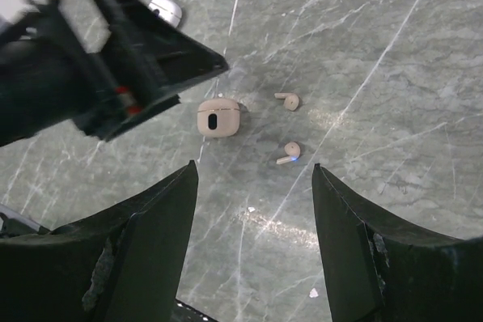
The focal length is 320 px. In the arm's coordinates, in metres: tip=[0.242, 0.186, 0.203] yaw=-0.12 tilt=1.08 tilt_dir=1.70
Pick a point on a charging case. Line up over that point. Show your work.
Charging case: at (218, 117)
Spot straight below the gripper: (344, 177)
Offset right in the picture ≈ -0.133 m
Offset up in the picture ≈ 0.068 m
Picture right, in the arm's axes = (cos(yaw), sin(yaw)) = (cos(-0.12), sin(-0.12)) = (0.993, -0.120)
Picture up, in the arm's axes = (-sin(yaw), cos(yaw)) = (0.120, 0.993)
Move = offset right × picture right + offset up × picture up = -0.133 × (0.993, -0.120) + 0.068 × (0.120, 0.993) = (-0.124, 0.083) m
Goal = tip + move = (0.242, 0.186) + (-0.124, 0.083) = (0.118, 0.269) m
Distance to move = √((-0.124)² + 0.083²) = 0.149 m
Lined up to begin with (within 0.02 m)? 0.149 ≥ 0.02, so no
